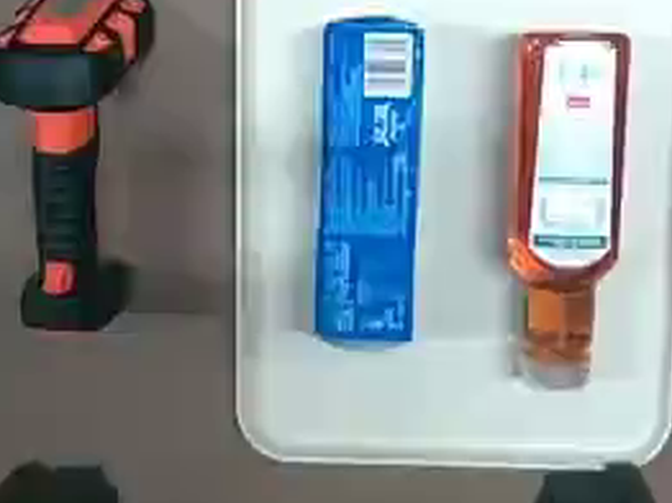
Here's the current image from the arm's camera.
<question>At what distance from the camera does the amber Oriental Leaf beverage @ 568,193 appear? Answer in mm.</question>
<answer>Approximately 529 millimeters.</answer>
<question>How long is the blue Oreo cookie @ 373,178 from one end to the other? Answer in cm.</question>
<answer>Roughly 17.7 centimeters.</answer>
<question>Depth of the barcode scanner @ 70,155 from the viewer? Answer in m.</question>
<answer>Looks like 0.523 meters.</answer>
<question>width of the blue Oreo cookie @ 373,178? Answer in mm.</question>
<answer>Maybe 54 millimeters.</answer>
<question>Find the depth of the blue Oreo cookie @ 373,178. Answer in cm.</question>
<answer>Estimated at 53.5 centimeters.</answer>
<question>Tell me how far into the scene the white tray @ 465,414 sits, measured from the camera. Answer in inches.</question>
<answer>Maybe 24.1 inches.</answer>
